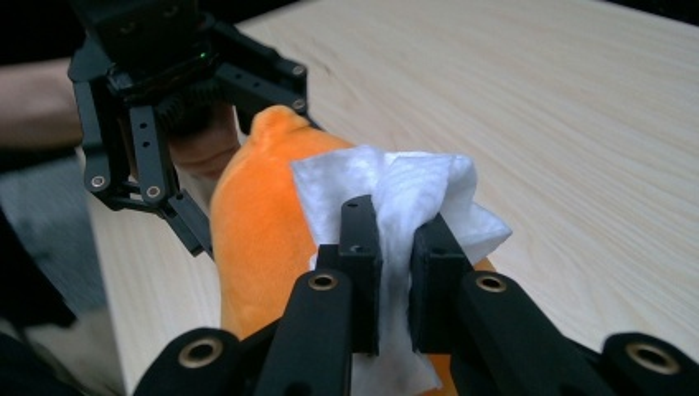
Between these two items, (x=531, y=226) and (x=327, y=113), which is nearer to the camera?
(x=531, y=226)

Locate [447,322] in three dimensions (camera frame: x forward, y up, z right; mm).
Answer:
(76, -27, 21)

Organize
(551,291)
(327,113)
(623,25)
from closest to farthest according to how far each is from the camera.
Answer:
(551,291), (327,113), (623,25)

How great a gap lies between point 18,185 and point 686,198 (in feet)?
6.257

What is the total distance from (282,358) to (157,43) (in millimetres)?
177

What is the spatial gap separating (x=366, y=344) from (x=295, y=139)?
0.082m

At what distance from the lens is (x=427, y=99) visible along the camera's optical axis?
13.59 inches

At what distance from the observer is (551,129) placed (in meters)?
0.299

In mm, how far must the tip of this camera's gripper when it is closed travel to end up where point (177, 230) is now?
93

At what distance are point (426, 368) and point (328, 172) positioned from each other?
58 mm

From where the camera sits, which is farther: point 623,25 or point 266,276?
point 623,25

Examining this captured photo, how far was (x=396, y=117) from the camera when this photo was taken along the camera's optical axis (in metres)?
0.331

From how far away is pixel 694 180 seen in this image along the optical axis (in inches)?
9.82

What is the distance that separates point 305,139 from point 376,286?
77 mm

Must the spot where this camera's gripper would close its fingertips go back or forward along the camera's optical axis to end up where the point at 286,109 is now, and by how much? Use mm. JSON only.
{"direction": "forward", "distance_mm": 45}

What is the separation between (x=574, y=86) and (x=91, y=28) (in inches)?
14.62

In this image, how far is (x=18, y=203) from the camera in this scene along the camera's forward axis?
132.6 centimetres

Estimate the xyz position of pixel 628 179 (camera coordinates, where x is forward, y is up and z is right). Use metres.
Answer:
(0.257, 0.014, 0.202)

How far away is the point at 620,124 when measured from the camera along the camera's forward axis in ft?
0.964

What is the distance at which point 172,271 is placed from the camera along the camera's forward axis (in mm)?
247

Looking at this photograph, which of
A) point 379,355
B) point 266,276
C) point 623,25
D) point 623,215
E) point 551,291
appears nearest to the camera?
point 379,355

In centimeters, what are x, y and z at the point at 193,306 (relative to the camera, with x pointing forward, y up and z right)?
(22.8, -6.9, -9.9)

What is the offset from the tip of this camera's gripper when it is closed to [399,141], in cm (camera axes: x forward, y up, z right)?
(19.8, 5.6, 3.5)

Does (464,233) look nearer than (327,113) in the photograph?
Yes

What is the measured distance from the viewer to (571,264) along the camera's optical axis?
219mm

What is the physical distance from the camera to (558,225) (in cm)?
23.8

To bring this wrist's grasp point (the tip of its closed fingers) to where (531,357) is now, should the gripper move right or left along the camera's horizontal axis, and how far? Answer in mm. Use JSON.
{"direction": "right", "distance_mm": 17}
